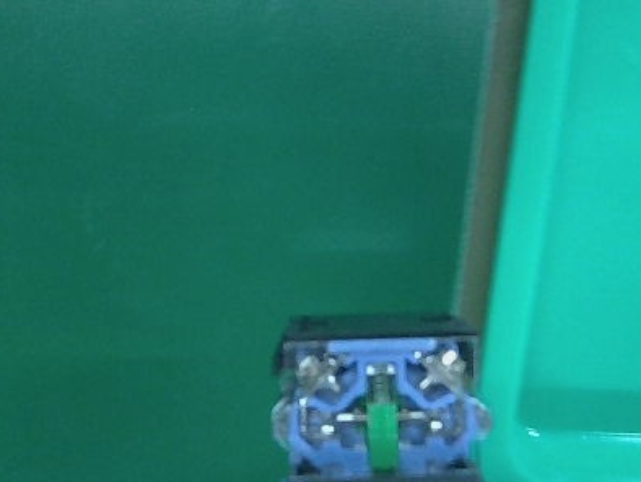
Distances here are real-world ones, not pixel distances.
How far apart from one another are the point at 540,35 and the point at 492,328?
9.3 centimetres

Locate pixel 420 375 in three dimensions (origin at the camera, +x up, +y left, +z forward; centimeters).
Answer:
(-2.6, -2.0, 14.5)

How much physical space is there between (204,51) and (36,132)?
4.4 centimetres

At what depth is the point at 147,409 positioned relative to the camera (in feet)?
0.635

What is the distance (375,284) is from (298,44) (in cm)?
6.2

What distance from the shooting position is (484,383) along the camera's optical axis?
0.247m

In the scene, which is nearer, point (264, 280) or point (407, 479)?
point (407, 479)

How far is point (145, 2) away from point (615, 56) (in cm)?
16.6

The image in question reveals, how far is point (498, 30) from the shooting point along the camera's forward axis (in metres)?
0.258

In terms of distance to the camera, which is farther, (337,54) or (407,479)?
(337,54)

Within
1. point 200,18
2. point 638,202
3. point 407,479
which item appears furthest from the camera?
point 638,202

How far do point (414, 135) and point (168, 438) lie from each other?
0.331ft

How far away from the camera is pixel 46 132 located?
181 mm

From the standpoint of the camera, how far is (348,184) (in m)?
0.191

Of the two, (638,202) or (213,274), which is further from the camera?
(638,202)

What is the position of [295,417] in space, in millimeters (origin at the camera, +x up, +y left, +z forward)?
(-33, 5, 140)

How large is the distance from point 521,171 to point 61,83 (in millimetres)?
138

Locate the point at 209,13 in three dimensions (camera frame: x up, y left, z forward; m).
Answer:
(0.053, 0.026, 0.182)

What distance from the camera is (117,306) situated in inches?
7.44

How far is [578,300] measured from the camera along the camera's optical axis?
27.5 cm

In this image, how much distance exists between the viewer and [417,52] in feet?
0.618

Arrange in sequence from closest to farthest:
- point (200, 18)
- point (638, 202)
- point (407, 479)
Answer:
point (407, 479) < point (200, 18) < point (638, 202)

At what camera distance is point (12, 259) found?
0.604 ft
